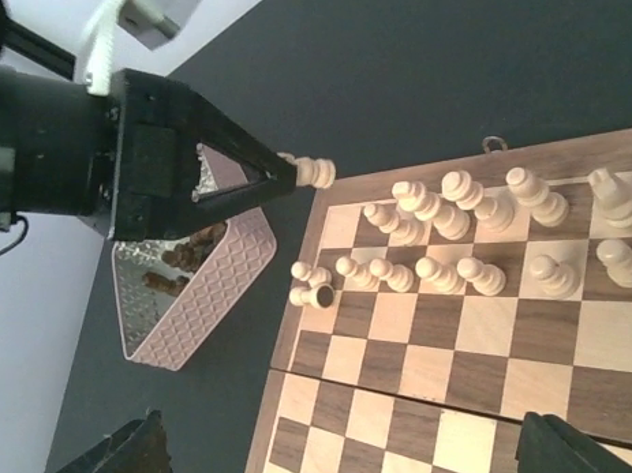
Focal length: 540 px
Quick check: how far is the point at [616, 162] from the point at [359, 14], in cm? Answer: Close to 32.1 cm.
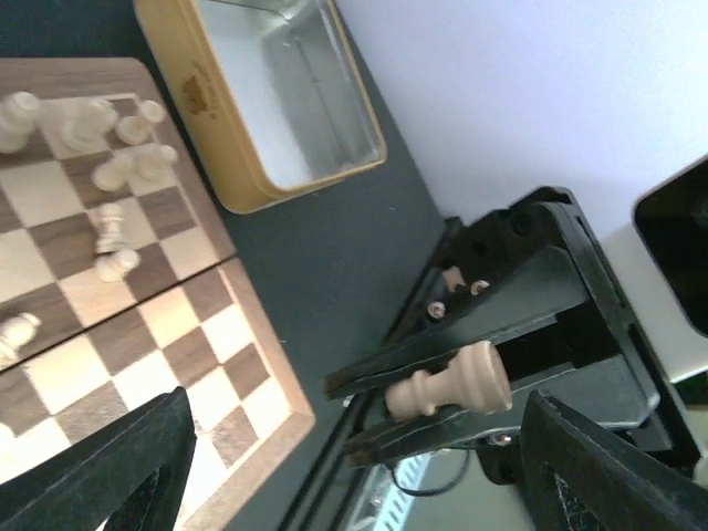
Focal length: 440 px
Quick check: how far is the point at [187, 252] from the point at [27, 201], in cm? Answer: Close to 8.9 cm.
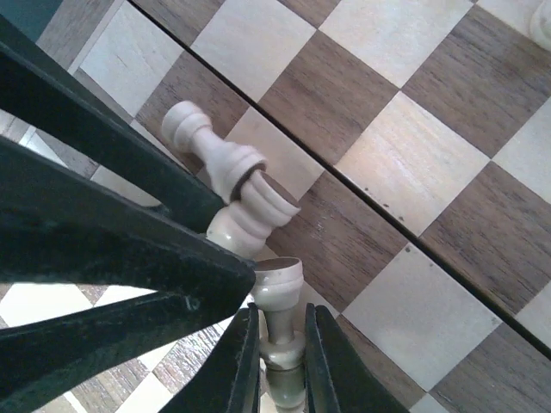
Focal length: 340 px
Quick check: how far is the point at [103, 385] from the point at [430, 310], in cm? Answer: Close to 11.0 cm.
